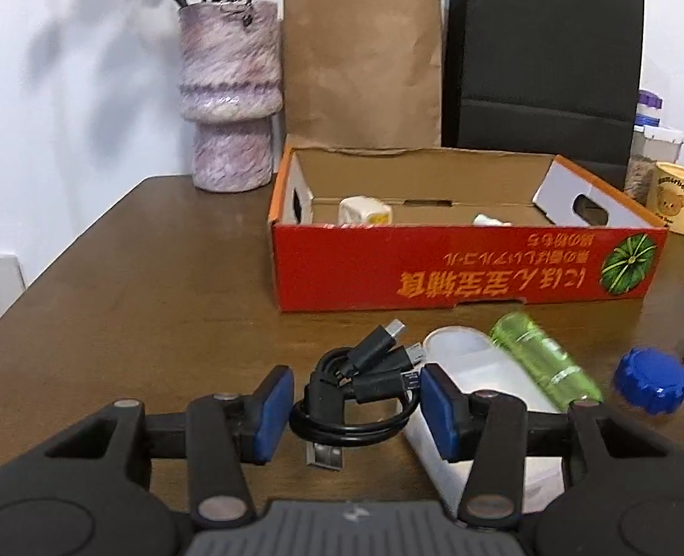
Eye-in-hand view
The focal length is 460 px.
The range from the camera to the brown paper bag at x=361, y=68 is 53.2cm.
The depth of the green spray bottle at x=545, y=362 is 23.9cm.
The black paper bag at x=542, y=62 lies at roughly 47.7cm from the camera.
As for the open red cardboard box at x=459, y=270 and the blue lid at x=652, y=387, the farther away is the open red cardboard box.
Measured in 3D, the distance from the bear mug at x=680, y=206 to the open red cardboard box at x=459, y=270 is 40.3cm.
